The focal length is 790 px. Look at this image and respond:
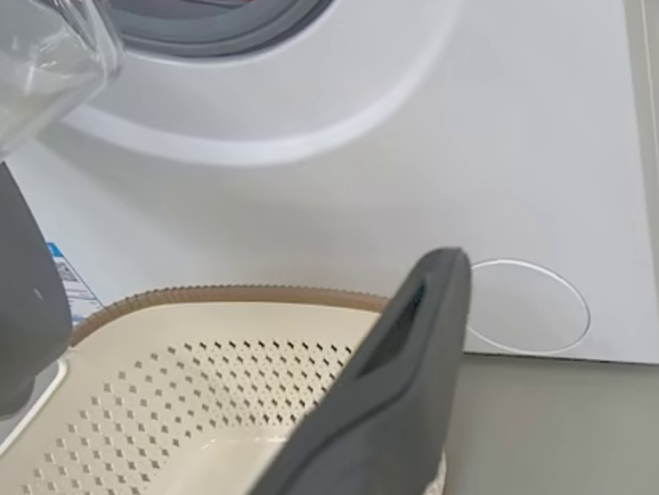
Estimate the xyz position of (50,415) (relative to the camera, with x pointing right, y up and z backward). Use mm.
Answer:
(-192, -120, -667)

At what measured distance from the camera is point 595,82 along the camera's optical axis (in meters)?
0.449

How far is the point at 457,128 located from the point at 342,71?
0.090 m

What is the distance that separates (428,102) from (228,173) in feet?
0.617

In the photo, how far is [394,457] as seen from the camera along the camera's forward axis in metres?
0.086

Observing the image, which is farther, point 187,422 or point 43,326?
point 187,422

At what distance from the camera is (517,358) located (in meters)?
0.693

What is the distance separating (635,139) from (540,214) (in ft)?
0.320

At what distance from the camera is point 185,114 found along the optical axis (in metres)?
0.644

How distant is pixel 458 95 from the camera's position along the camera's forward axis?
0.500m

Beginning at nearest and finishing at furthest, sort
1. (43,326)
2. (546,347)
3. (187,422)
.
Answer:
1. (43,326)
2. (546,347)
3. (187,422)

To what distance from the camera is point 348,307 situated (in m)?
0.613

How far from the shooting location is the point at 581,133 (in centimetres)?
47.9

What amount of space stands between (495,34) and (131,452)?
0.459m

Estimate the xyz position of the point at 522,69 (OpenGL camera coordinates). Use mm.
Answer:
(112, 109, -468)

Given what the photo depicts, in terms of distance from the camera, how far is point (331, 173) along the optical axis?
1.963 ft

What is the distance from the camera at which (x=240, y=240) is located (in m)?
0.695

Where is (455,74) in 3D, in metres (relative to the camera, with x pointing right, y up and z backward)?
(0.075, 0.109, -0.491)

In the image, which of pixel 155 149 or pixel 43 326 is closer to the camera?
pixel 43 326

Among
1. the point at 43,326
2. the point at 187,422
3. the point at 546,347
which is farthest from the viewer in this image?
the point at 187,422

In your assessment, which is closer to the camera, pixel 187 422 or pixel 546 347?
pixel 546 347

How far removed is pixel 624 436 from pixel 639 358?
0.206ft

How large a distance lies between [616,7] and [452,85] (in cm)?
12.1
